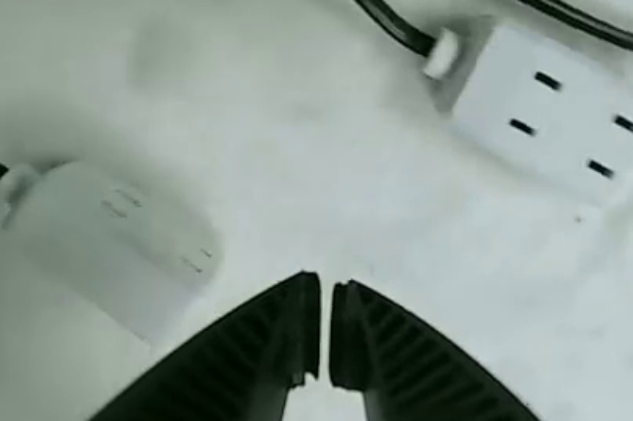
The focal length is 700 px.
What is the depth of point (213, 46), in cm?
18.1
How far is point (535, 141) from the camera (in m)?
0.170
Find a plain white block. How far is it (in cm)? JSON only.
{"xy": [107, 230], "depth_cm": 16.9}
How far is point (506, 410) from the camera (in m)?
0.097
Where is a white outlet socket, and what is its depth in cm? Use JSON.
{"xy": [546, 111], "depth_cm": 16.9}
